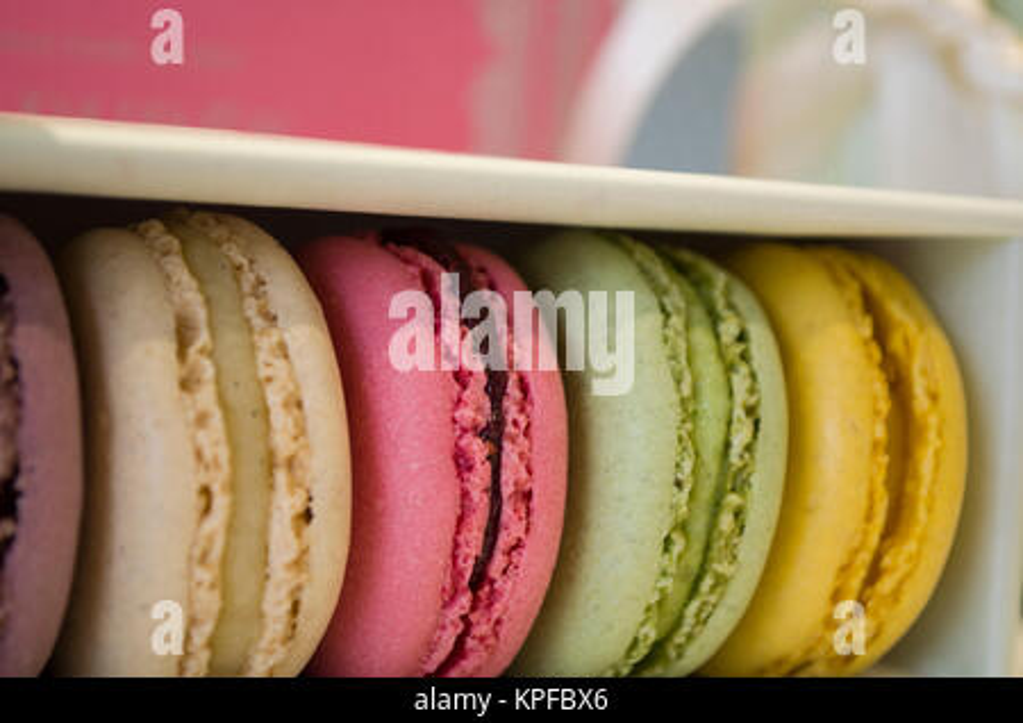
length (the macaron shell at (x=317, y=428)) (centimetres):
3.9
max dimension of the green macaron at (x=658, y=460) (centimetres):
4.4
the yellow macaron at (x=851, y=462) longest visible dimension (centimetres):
4.6
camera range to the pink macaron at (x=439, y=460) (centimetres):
15.7
